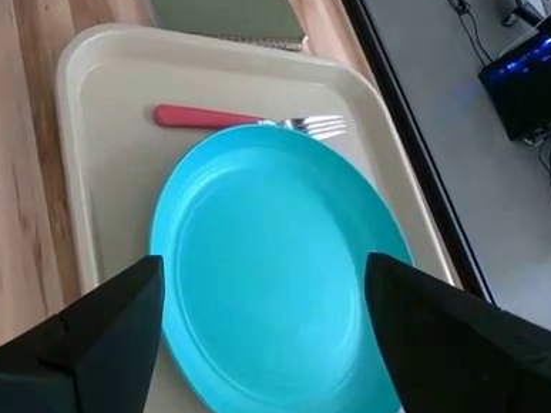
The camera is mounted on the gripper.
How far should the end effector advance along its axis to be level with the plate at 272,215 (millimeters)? around 261 millimeters
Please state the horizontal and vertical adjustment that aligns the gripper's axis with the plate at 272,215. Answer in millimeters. right 26 millimeters and down 101 millimeters
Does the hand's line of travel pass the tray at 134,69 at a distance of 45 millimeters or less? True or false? false
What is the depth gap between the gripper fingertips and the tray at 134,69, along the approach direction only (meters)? around 0.302 meters
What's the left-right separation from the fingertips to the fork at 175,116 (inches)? left 2.2 inches
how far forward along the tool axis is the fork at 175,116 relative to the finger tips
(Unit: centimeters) around 28.0 centimeters
